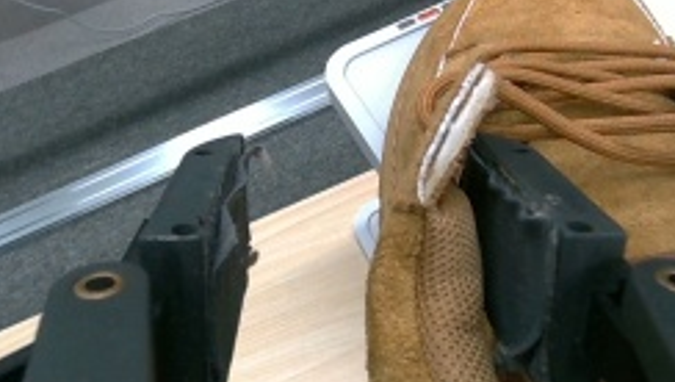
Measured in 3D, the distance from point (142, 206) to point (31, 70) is 2.0 feet.
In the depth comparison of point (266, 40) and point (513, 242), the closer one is point (513, 242).
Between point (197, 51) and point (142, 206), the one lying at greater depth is point (197, 51).
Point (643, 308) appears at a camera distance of 0.2 feet.
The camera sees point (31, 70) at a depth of 5.1 feet.
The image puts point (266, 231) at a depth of 1.5 feet.
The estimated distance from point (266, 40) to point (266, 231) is 3.7 feet.
